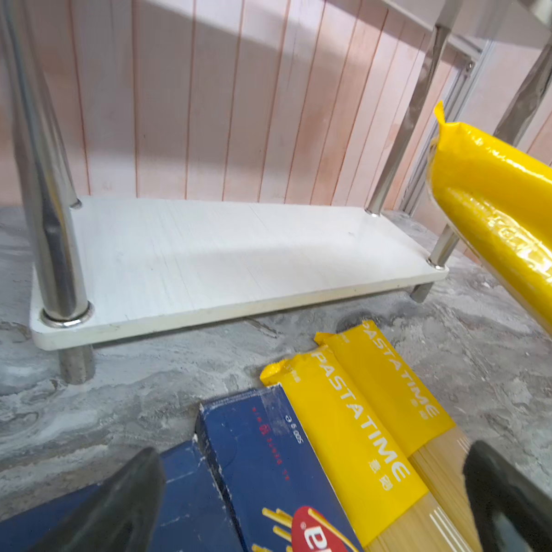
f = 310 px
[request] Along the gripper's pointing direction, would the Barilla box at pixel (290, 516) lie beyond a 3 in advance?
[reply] No
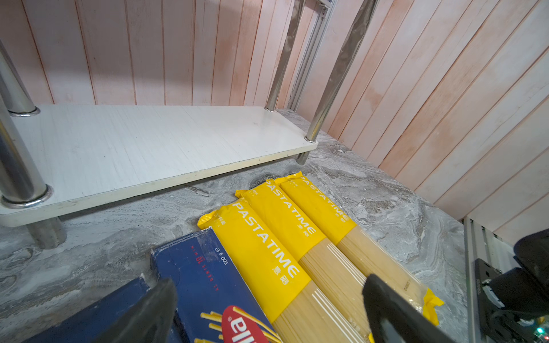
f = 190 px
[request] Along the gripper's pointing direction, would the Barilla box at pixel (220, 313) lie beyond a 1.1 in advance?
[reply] Yes
